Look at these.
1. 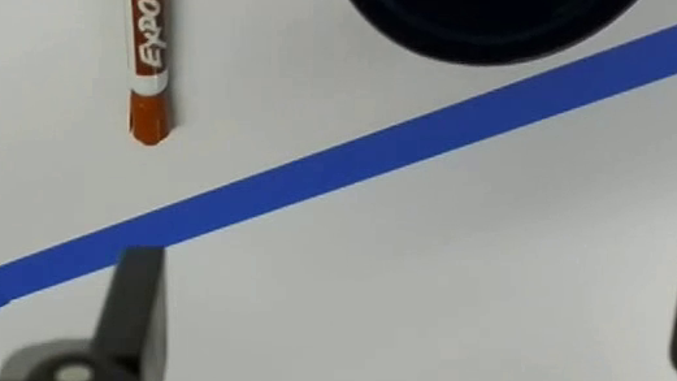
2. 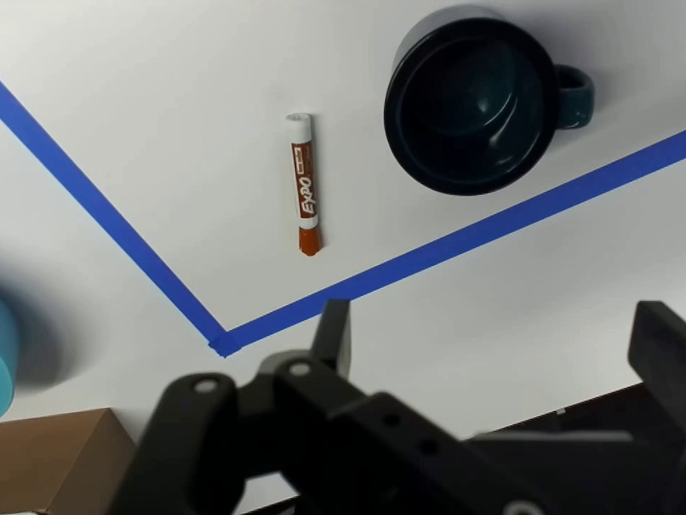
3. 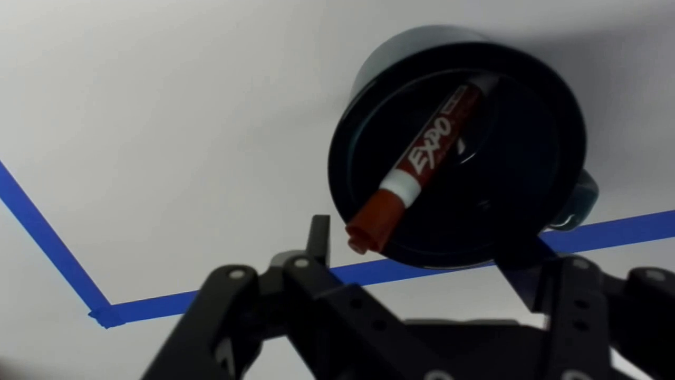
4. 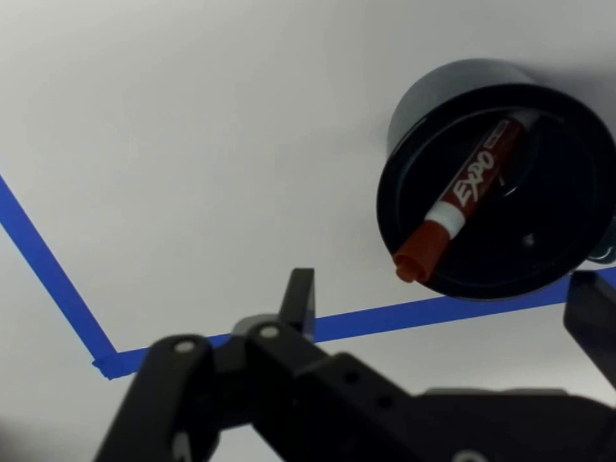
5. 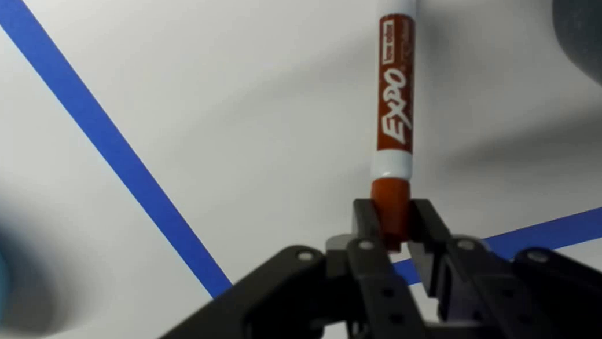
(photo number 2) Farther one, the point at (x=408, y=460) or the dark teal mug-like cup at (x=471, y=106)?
the dark teal mug-like cup at (x=471, y=106)

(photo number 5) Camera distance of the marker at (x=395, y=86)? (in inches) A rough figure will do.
7 in

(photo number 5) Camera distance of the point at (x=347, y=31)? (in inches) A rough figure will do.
9 in

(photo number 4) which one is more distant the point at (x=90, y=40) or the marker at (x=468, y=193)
the point at (x=90, y=40)

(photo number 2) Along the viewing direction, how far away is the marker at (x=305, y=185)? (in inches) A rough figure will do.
16 in

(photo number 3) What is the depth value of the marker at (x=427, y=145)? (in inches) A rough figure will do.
7 in

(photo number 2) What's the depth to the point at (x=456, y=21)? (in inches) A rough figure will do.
11 in

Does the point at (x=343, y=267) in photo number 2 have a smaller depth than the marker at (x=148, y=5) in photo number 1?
no

